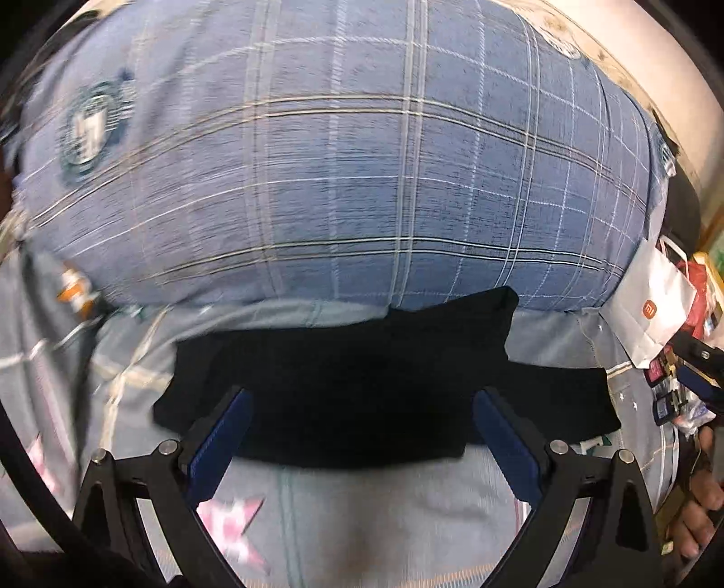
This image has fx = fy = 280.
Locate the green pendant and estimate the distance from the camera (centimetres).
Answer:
No green pendant in view
How far from point (352, 378) is point (420, 266) in centimetres? Number only.
Answer:
14.1
How far into the scene is point (320, 367), counting from the camera in centimetres? Number only.
Answer:
27.3
Find a bed and give the pixel.
Answer:
(362, 519)
